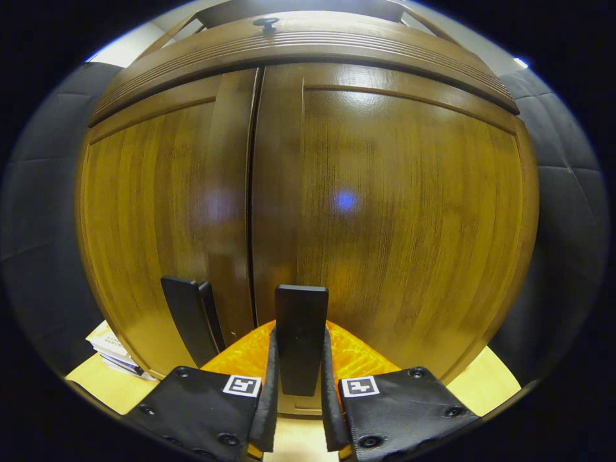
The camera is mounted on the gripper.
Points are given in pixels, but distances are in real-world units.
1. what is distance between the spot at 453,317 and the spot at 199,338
I get 230 mm.
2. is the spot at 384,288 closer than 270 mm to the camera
Yep.
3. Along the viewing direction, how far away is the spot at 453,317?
That's 145 mm.
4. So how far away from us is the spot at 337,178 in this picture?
Close to 124 mm.
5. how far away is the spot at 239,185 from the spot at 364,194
Looks like 78 mm.
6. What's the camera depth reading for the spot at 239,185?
About 117 mm.
